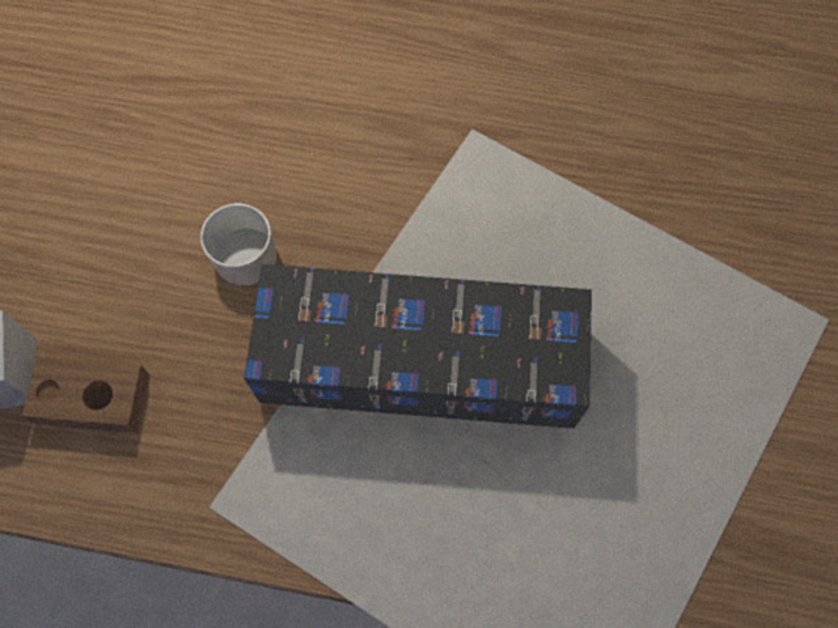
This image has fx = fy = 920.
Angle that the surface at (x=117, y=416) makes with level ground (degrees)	1°
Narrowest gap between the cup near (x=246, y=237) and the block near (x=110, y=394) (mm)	99 mm
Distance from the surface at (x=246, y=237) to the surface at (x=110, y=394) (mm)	172 mm
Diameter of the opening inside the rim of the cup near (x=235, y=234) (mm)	54 mm
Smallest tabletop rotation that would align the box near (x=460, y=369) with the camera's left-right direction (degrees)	5°
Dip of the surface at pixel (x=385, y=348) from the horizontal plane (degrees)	0°
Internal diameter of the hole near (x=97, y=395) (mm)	24 mm
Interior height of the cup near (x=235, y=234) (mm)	41 mm
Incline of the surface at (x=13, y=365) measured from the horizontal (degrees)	90°
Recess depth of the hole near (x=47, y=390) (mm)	6 mm
